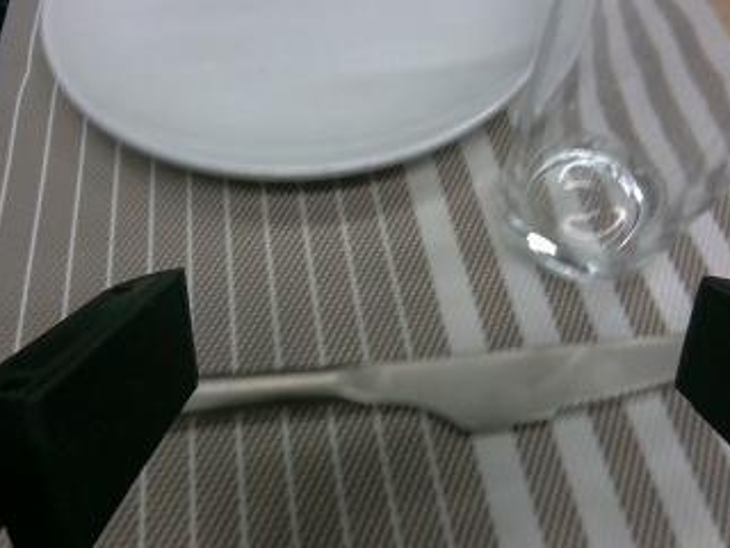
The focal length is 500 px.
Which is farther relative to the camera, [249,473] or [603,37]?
[603,37]

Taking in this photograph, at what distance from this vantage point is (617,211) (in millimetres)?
167

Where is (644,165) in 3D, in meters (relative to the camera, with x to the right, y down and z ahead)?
(0.103, -0.040, 0.176)

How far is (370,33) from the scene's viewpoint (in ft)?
0.67

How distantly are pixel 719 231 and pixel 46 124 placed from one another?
0.802ft

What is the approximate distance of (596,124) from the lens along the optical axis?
18.5cm

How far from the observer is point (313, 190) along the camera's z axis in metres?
0.17

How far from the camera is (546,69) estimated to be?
19.0 centimetres

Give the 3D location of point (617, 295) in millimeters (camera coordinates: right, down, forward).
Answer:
(80, 7, 153)

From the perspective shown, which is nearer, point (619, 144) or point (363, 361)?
point (363, 361)

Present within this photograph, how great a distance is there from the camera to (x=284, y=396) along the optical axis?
137mm

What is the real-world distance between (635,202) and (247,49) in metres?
0.16

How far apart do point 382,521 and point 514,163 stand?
12.6 cm

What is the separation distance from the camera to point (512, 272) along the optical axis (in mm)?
158

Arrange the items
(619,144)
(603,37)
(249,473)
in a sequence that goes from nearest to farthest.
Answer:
(249,473) < (619,144) < (603,37)

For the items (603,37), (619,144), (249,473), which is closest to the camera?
(249,473)

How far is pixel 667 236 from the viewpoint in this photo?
0.533 ft

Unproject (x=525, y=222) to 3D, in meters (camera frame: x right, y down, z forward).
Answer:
(0.055, -0.017, 0.166)

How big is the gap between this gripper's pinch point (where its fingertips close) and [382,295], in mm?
43

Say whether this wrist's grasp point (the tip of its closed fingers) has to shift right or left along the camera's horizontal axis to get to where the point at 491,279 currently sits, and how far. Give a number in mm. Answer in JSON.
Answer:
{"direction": "right", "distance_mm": 25}

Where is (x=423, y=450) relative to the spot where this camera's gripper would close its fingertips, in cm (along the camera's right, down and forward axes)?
(0.0, 4.0, 2.1)

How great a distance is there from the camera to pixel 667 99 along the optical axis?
190 millimetres

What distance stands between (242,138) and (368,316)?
3.01 inches

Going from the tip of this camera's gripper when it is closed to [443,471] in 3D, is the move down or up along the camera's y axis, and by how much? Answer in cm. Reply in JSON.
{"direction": "down", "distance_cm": 4.5}

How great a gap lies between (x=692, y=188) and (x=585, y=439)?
0.336ft

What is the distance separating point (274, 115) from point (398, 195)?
2.17 inches
